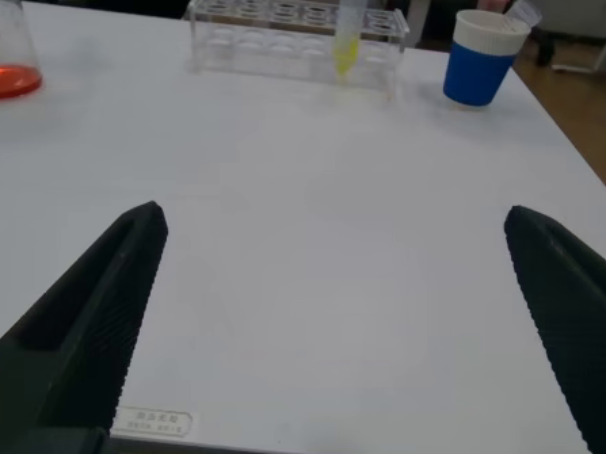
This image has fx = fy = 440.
**Question:** Is distance camera to the spot at column 65, row 25 smaller than 1000 millimeters? Reply YES or NO.
**Answer:** YES

**Question:** What is the distance between the camera and the spot at column 244, row 277?
**Answer:** about 293 millimeters

**Question:** hey which is further back, the spot at column 209, row 453 or the spot at column 534, row 63
**Answer:** the spot at column 534, row 63

**Question:** So how far away from us is the spot at column 171, row 327 in this picture?
**Answer:** about 258 millimeters

**Question:** How much farther from the camera is the spot at column 67, row 96 than the spot at column 594, row 229?
**Answer:** about 78 millimeters

